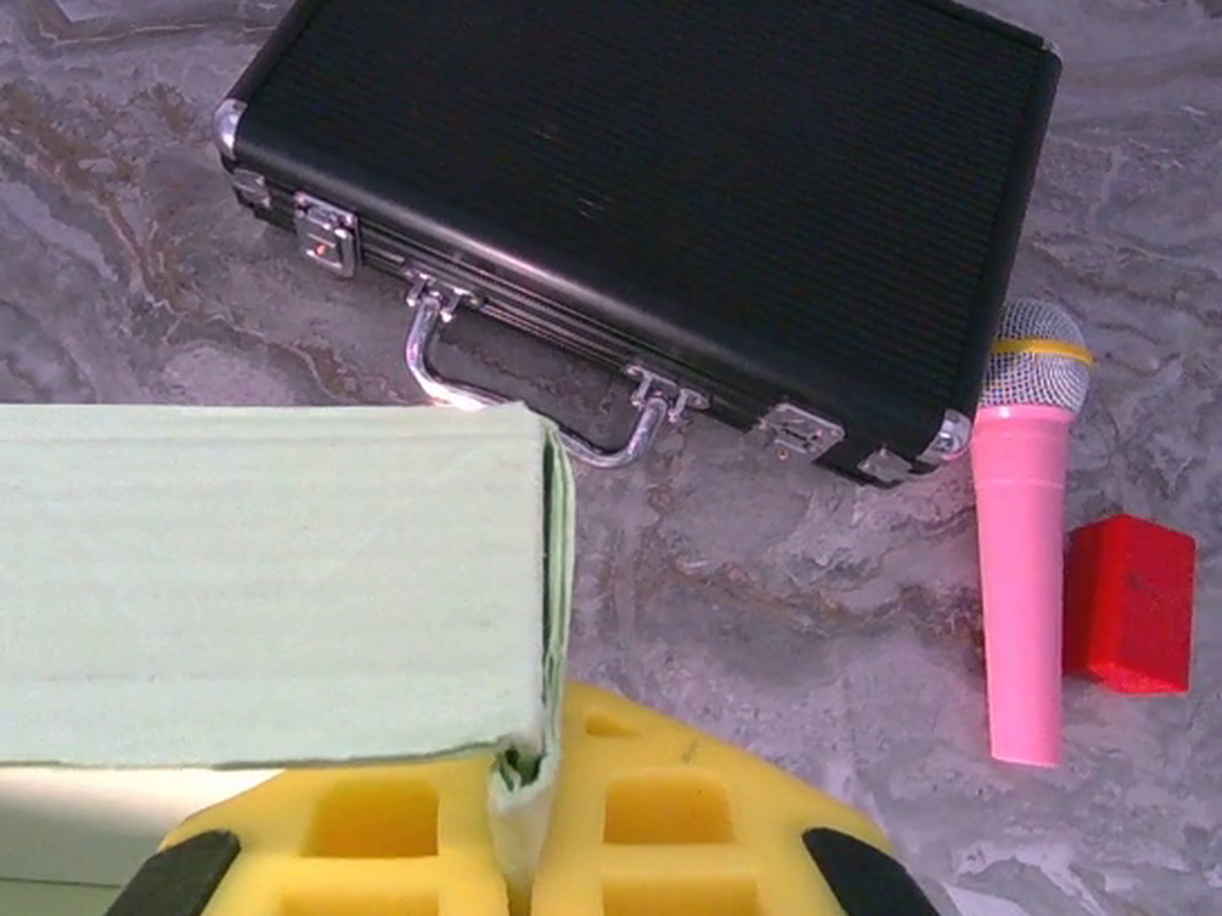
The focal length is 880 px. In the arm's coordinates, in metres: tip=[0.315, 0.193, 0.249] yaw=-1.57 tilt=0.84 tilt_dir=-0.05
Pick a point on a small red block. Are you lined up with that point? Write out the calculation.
Small red block: pixel (1129, 575)
Where the gripper would land if lowered vertically: (520, 737)
Error right in the picture ≈ 0.241 m
Error up in the picture ≈ 0.062 m
Picture right, in the arm's axes = (cos(yaw), sin(yaw)) = (cos(-1.57), sin(-1.57)) = (0.001, -1.000)
Picture up, in the arm's axes = (-sin(yaw), cos(yaw)) = (1.000, 0.001)
Move = error right · picture right + error up · picture up = 0.241 · (0.001, -1.000) + 0.062 · (1.000, 0.001) = (0.062, -0.241) m
New position = tip + move = (0.315, 0.193) + (0.062, -0.241) = (0.377, -0.048) m
Distance to move = √(0.062² + (-0.241)²) = 0.249 m
Lined up (within 0.02 m)? 0.249 ≥ 0.02, so no
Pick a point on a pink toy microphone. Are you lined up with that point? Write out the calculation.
Pink toy microphone: pixel (1035, 383)
Where the gripper would land if lowered vertically: (520, 737)
Error right in the picture ≈ 0.209 m
Error up in the picture ≈ 0.131 m
Picture right, in the arm's axes = (cos(yaw), sin(yaw)) = (cos(-1.57), sin(-1.57)) = (0.001, -1.000)
Picture up, in the arm's axes = (-sin(yaw), cos(yaw)) = (1.000, 0.001)
Move = error right · picture right + error up · picture up = 0.209 · (0.001, -1.000) + 0.131 · (1.000, 0.001) = (0.131, -0.209) m
New position = tip + move = (0.315, 0.193) + (0.131, -0.209) = (0.446, -0.016) m
Distance to move = √(0.131² + (-0.209)²) = 0.247 m
Lined up (within 0.02 m)? 0.247 ≥ 0.02, so no
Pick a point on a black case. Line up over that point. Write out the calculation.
Black case: pixel (633, 126)
Where the gripper would land if lowered vertically: (520, 737)
Error right in the picture ≈ 0.056 m
Error up in the picture ≈ 0.223 m
Picture right, in the arm's axes = (cos(yaw), sin(yaw)) = (cos(-1.57), sin(-1.57)) = (0.001, -1.000)
Picture up, in the arm's axes = (-sin(yaw), cos(yaw)) = (1.000, 0.001)
Move = error right · picture right + error up · picture up = 0.056 · (0.001, -1.000) + 0.223 · (1.000, 0.001) = (0.223, -0.056) m
New position = tip + move = (0.315, 0.193) + (0.223, -0.056) = (0.538, 0.137) m
Distance to move = √(0.223² + (-0.056)²) = 0.230 m
Lined up to begin with (within 0.02 m)? 0.230 ≥ 0.02, so no
